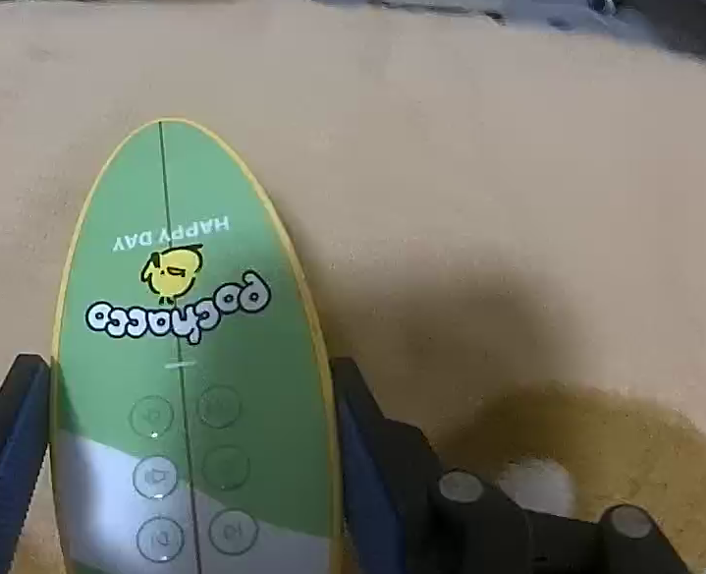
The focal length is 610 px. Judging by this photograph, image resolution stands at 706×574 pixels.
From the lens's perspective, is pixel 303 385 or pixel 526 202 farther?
pixel 526 202

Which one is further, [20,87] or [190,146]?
[20,87]

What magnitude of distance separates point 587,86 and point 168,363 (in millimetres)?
209

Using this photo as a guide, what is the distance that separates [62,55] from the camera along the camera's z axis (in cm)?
26.0

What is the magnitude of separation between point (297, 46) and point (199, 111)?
5.6 centimetres

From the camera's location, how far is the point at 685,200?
8.12 inches

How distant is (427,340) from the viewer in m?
0.182

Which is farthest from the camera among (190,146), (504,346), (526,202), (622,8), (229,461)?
(622,8)

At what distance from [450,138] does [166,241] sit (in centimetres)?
12.9

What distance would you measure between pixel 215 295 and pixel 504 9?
87.8 centimetres

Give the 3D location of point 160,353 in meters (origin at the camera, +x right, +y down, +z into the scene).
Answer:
(-0.038, 0.014, 0.118)

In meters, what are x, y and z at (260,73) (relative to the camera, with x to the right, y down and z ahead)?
(-0.037, -0.090, 0.244)

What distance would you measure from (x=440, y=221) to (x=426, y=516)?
0.132 meters

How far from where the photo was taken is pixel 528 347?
0.179 metres

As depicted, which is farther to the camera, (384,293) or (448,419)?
(384,293)

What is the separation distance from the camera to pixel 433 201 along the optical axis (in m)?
0.208

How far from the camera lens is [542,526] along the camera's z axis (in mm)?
86

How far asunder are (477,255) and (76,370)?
13.0cm

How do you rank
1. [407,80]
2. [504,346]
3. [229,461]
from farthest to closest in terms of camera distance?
[407,80] → [504,346] → [229,461]

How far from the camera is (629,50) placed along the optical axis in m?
0.254

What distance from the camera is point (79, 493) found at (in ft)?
0.340

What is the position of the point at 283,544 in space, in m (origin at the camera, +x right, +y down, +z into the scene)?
(-0.010, 0.046, 0.102)

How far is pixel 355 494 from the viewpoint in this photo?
0.102m
